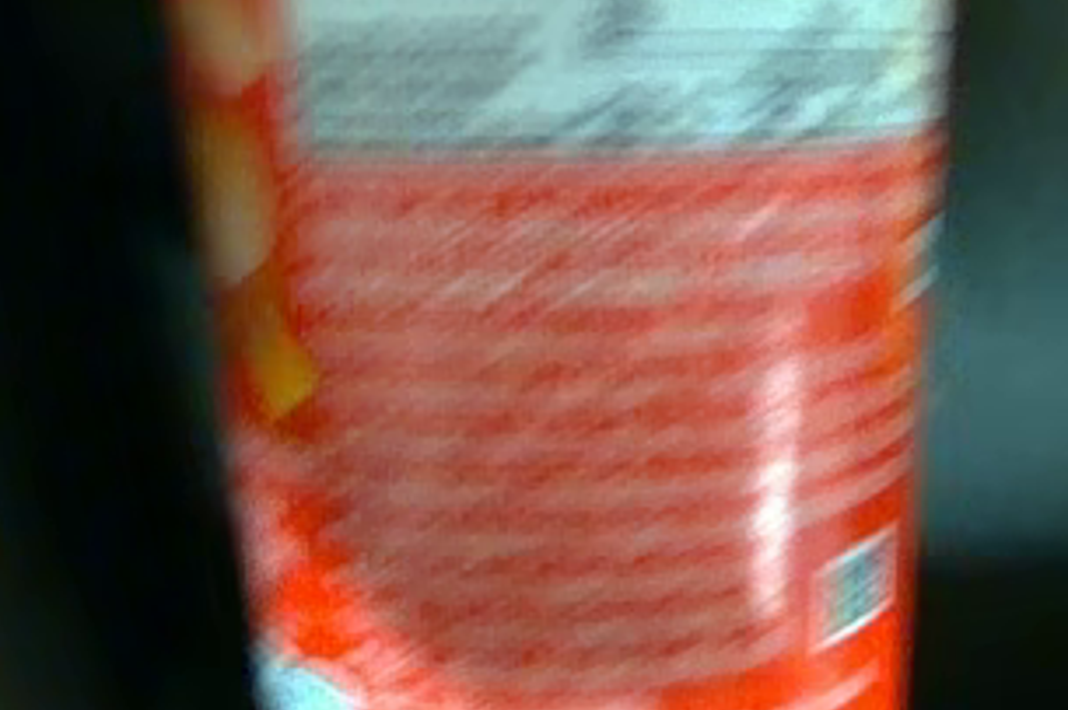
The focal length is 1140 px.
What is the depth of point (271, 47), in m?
0.08
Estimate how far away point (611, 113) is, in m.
0.07
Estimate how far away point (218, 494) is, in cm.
14.7
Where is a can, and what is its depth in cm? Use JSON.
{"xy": [569, 96], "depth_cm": 7.4}
